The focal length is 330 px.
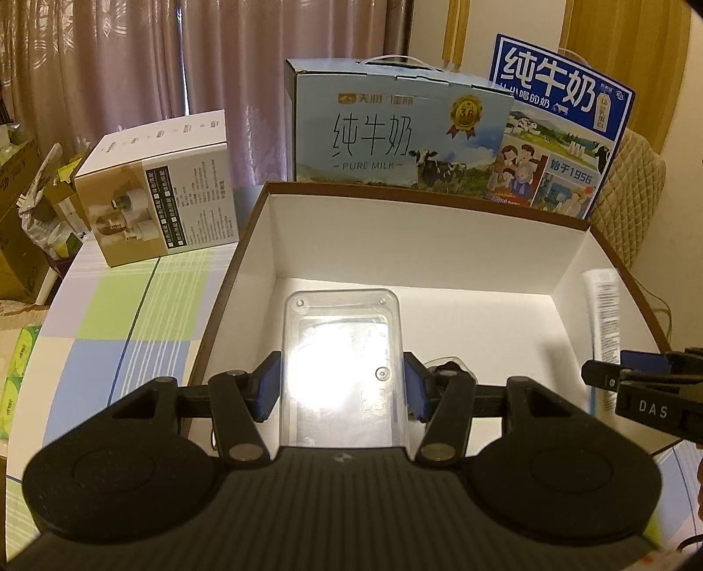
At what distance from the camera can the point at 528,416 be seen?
0.066m

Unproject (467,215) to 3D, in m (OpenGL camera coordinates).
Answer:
(0.114, 0.058, -0.283)

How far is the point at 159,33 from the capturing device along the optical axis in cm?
78.6

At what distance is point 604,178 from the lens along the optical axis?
370mm

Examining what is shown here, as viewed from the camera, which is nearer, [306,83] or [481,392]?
[481,392]

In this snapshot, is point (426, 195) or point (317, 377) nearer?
point (317, 377)

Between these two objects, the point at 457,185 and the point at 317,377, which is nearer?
the point at 317,377

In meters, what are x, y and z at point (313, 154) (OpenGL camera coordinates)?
(-0.032, 0.134, -0.334)

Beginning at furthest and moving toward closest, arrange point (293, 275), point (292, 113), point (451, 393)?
1. point (293, 275)
2. point (292, 113)
3. point (451, 393)

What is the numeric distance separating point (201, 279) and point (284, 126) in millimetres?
1055

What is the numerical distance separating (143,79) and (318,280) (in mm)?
1221

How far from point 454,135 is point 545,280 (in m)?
0.206

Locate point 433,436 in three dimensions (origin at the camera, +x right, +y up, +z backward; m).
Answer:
(0.020, -0.035, -0.066)

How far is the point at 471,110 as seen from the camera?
0.332 metres

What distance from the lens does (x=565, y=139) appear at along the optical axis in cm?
36.7

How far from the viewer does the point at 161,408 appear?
0.236 feet

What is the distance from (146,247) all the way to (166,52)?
100.7 cm

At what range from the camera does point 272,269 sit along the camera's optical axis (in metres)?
0.321

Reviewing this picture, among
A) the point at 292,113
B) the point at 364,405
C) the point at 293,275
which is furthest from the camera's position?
the point at 293,275

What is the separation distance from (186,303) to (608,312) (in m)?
0.386

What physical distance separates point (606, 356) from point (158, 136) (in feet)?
1.584

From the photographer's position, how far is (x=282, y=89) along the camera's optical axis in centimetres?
110.2

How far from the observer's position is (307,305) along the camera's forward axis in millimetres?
146
